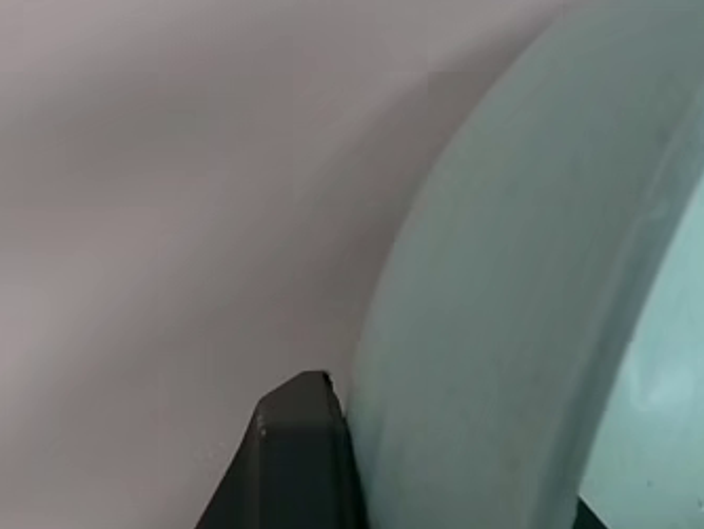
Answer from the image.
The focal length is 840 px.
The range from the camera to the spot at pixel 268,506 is 0.06m.
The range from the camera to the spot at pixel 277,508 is 0.06m.
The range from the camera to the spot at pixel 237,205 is 0.12m.
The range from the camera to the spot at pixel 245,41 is 0.13m.
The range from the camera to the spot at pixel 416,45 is 0.14m.
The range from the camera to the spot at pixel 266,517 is 0.06m.
